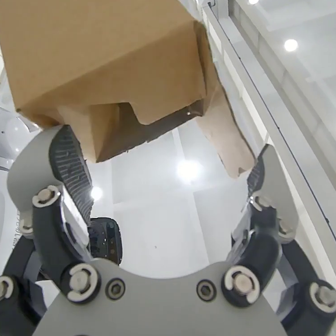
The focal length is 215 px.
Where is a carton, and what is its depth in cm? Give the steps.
Location: (94, 32)
Opposite edges: (9, 85), (206, 34)
Span in the image = sqrt((206 - 9)^2 + (85 - 34)^2) = 203 px
True span: about 8.4 cm
Distance from the camera = focal length * true span / span in the image = 215 * 8.4 / 203 = 8.9 cm
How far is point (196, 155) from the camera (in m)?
5.362
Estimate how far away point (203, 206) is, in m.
4.811
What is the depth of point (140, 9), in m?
0.089
